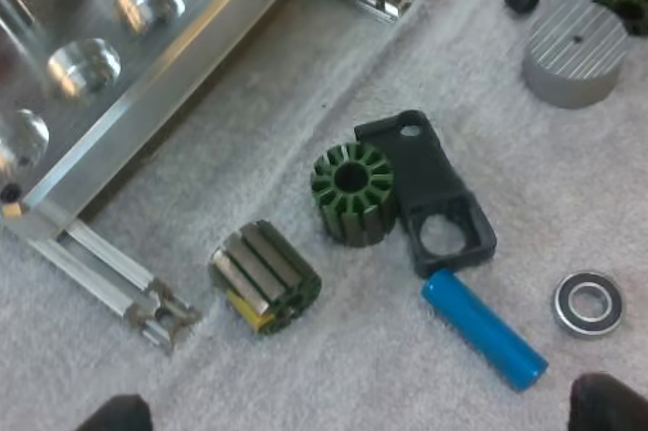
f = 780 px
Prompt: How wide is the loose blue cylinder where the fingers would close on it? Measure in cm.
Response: 1.8 cm.

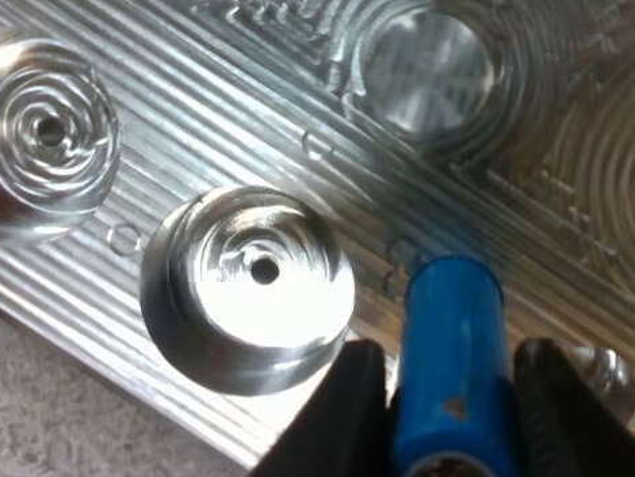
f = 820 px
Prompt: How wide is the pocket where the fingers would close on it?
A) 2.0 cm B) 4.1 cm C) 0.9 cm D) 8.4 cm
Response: B

